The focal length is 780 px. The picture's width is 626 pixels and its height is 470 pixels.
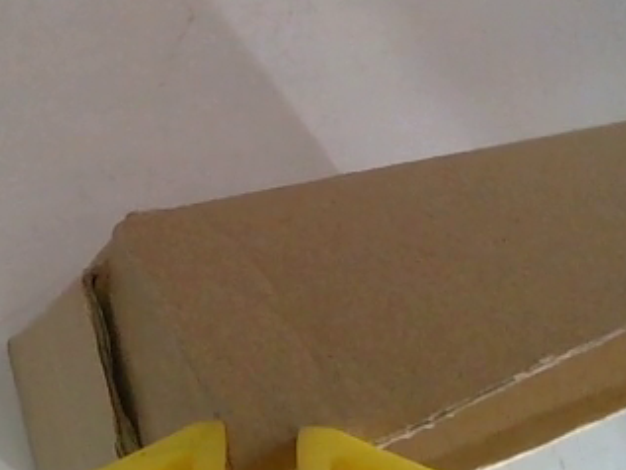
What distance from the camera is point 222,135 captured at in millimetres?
292

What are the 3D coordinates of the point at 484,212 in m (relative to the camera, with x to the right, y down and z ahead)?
(0.030, -0.004, 0.140)

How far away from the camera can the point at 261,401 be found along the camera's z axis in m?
0.097

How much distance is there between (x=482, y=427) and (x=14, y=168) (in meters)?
0.171

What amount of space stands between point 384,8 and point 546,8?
9.4 centimetres

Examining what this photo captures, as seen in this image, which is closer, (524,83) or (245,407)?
(245,407)

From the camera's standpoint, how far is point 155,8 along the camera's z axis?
0.938 ft

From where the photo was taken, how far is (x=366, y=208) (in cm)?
13.6

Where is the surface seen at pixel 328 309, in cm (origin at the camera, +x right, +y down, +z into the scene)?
(0.2, 1.0, 11.3)

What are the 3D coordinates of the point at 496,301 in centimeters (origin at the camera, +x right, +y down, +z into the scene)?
(2.7, 1.0, 12.0)

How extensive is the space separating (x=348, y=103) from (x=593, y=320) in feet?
0.697

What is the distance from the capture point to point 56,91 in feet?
0.869

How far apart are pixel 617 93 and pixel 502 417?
0.860 feet

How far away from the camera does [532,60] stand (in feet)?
1.212

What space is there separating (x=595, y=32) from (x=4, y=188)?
0.963ft

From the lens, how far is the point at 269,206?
133 millimetres

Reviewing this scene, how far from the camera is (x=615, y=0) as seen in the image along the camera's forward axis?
0.402 meters

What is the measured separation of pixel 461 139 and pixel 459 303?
0.772ft

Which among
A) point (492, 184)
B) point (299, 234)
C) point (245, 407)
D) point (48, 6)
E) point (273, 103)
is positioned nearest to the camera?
point (245, 407)

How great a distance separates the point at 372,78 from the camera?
327 mm

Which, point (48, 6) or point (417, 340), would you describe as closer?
point (417, 340)

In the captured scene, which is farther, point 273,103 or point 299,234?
point 273,103

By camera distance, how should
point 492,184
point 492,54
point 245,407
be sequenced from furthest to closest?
point 492,54
point 492,184
point 245,407
